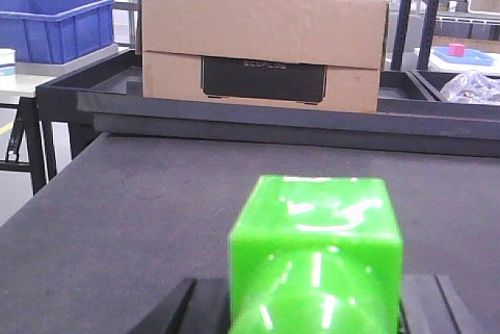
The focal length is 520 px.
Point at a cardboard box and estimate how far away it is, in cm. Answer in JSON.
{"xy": [261, 47], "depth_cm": 96.6}
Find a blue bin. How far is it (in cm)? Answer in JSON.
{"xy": [43, 25], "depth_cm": 143.5}
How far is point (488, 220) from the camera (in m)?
0.786
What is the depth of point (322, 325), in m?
0.082
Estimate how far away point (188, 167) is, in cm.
88.5
